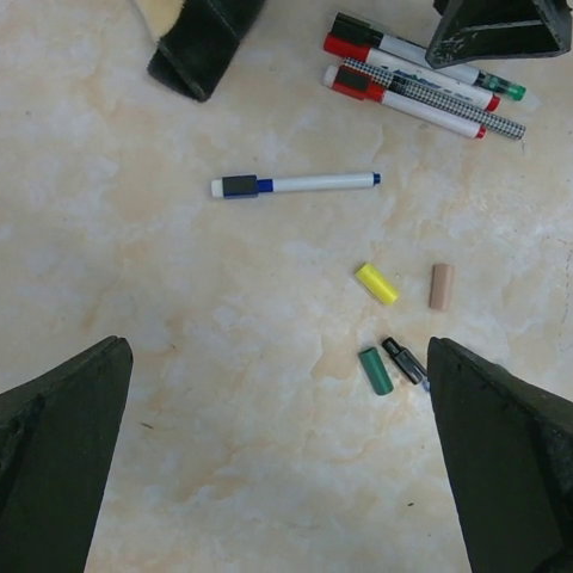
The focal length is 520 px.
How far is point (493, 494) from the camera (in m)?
0.104
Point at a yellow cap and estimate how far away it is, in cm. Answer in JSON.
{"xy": [368, 277], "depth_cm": 33.9}
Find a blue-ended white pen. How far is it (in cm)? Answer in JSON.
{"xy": [241, 185], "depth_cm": 33.6}
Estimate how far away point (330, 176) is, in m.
0.341
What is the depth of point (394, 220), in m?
0.347
